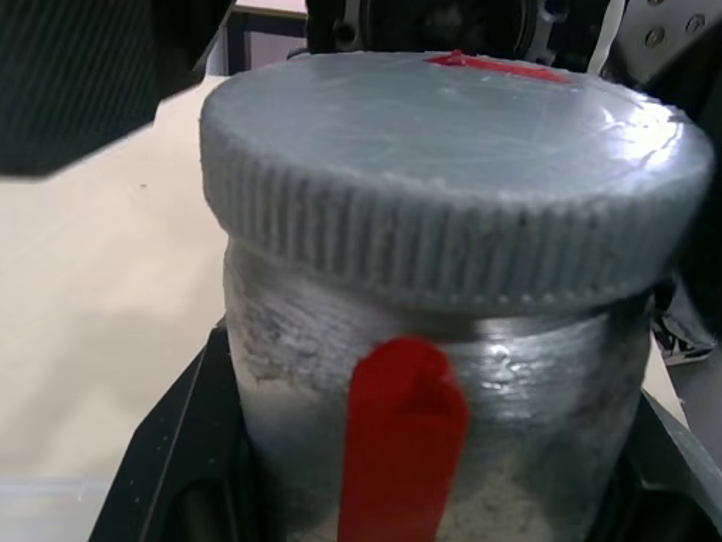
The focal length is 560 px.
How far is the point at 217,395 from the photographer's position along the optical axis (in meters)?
0.067

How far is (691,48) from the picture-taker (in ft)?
0.223

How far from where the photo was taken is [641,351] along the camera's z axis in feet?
0.200

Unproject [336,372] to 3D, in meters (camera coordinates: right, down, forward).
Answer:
(-0.002, 0.010, 0.055)

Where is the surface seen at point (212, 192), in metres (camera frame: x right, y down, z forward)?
(-0.016, -0.008, 0.060)

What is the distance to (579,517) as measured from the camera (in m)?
0.062

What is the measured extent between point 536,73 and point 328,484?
5.6cm

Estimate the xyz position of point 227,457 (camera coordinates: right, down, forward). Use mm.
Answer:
(-14, 20, 60)

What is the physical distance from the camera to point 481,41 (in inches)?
4.24

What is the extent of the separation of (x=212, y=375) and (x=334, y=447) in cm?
2.1

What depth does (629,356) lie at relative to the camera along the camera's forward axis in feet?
0.195

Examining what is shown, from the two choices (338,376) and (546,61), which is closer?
(338,376)

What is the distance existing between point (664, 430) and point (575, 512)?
0.57 inches

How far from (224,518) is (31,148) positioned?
0.191ft

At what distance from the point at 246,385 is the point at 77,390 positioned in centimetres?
25.8

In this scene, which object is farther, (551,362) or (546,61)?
(546,61)

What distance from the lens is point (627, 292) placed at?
0.055 m

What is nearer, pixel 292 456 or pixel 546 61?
pixel 292 456

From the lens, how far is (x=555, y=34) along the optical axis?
106mm

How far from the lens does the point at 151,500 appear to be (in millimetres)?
56
